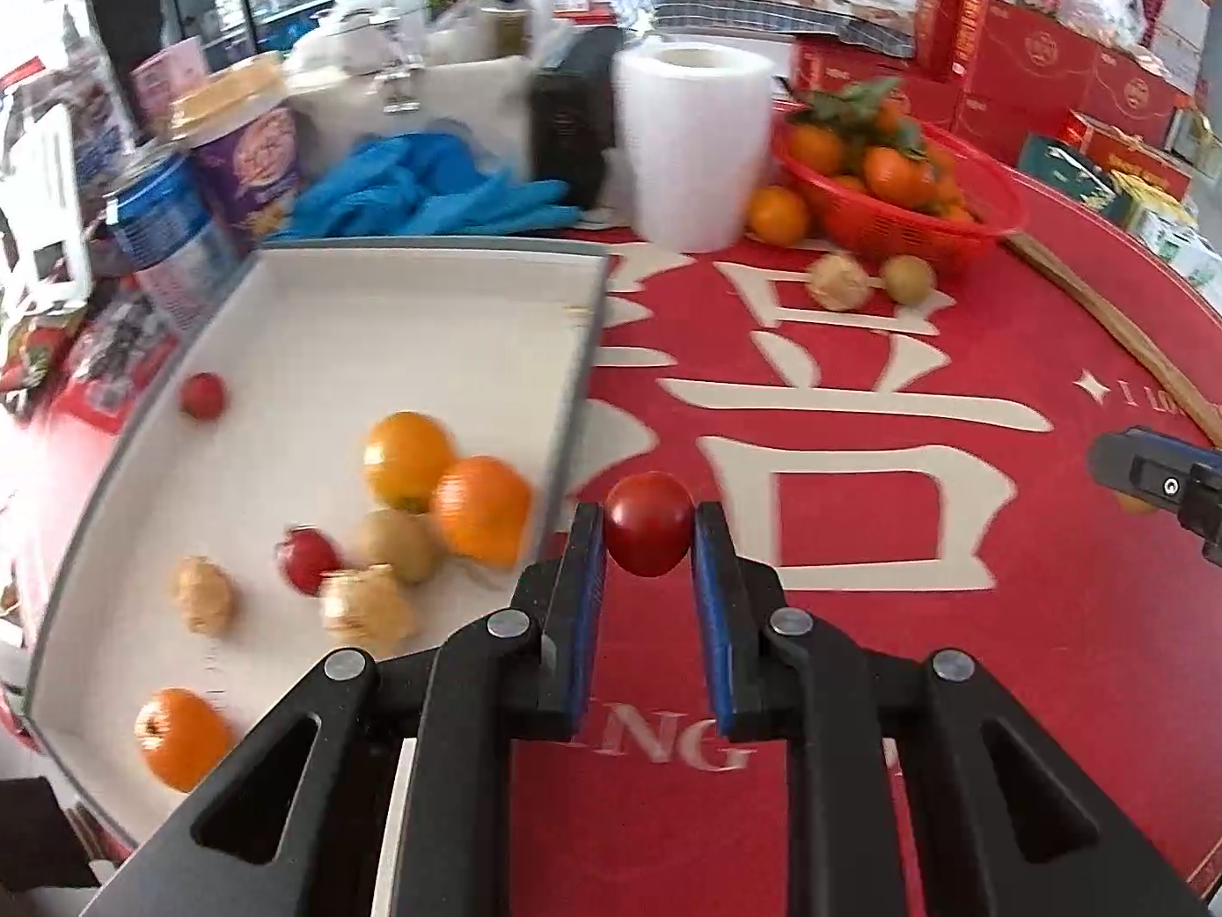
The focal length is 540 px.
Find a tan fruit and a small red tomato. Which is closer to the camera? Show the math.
Tan fruit: pixel (840, 282), depth: about 23.8 cm
Small red tomato: pixel (648, 525), depth: about 10.8 cm
Compare the depths: 10.8 < 23.8
Closer: small red tomato
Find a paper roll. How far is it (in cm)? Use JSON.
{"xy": [692, 145], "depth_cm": 24.1}
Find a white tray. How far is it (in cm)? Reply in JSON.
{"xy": [449, 286], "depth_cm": 24.7}
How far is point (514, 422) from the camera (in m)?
0.20
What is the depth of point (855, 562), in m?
0.17
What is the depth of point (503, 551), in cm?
14.5
